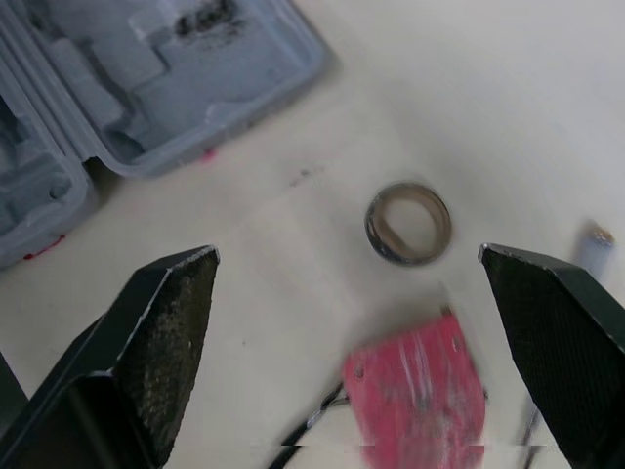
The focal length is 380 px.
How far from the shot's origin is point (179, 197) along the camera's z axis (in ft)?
0.626

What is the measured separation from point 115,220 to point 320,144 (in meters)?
0.110

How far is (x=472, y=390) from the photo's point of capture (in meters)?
0.175

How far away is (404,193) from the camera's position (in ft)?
0.661

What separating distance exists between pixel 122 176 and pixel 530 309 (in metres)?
0.185

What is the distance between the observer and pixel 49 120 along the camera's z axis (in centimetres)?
17.6

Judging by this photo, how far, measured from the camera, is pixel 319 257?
193mm

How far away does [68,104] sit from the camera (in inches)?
6.96

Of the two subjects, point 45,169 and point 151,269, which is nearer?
point 151,269

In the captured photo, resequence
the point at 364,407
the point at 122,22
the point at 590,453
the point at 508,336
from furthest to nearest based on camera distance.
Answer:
the point at 122,22
the point at 364,407
the point at 508,336
the point at 590,453

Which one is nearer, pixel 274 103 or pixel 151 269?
pixel 151 269

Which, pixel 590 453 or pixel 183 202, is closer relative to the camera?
pixel 590 453

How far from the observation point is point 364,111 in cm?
21.3

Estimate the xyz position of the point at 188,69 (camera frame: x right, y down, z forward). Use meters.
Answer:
(-0.066, -0.087, 0.201)

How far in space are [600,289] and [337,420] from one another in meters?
0.138

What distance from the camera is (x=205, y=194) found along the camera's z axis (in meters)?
0.192

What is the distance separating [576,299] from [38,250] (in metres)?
0.202

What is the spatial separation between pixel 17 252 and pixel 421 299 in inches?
7.37

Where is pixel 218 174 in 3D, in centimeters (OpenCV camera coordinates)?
(-4.9, -3.1, 19.5)

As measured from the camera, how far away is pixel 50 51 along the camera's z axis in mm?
184

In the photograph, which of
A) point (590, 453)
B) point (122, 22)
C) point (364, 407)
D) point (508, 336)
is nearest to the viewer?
point (590, 453)

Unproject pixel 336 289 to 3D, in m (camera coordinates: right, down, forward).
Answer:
(0.011, 0.027, 0.191)
